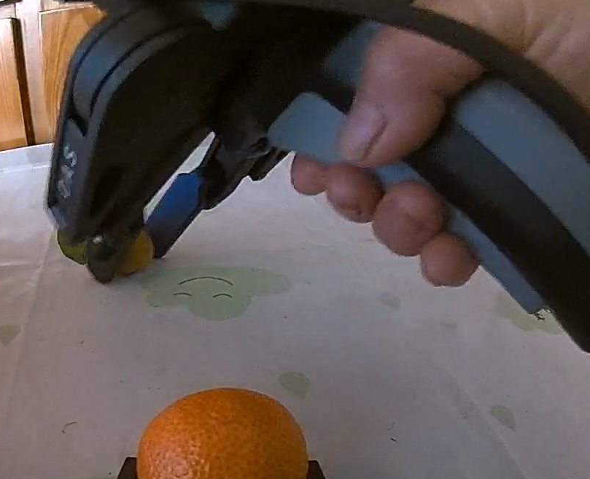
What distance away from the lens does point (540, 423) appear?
153 mm

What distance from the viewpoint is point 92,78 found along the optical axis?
3.40 inches

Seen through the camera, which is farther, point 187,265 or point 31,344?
point 187,265

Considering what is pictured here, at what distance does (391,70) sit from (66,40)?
43.1 centimetres

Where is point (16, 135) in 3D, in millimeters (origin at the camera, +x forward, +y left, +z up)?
(407, 286, 129)

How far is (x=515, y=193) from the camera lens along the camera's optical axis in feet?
0.285

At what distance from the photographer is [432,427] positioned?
0.472 feet

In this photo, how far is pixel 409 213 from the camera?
0.104 metres

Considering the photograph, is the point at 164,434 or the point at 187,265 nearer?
the point at 164,434

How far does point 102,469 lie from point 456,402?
130mm

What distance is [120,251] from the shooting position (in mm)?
186

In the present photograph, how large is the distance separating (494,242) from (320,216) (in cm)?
19.8

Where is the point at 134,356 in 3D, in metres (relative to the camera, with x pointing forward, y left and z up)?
(0.156, 0.060, -0.043)

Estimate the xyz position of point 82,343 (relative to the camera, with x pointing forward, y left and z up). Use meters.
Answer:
(0.158, 0.083, -0.039)

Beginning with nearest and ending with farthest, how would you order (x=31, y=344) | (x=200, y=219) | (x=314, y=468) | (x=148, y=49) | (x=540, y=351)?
(x=148, y=49) < (x=314, y=468) < (x=31, y=344) < (x=540, y=351) < (x=200, y=219)

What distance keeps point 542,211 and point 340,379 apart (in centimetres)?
10.3

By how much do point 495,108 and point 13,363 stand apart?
0.571 feet

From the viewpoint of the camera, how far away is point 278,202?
304 mm

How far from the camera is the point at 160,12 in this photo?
0.084 m

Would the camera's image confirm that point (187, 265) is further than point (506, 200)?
Yes

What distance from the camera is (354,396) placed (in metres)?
0.153

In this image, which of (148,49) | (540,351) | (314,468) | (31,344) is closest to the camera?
(148,49)

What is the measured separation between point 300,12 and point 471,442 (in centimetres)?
14.2
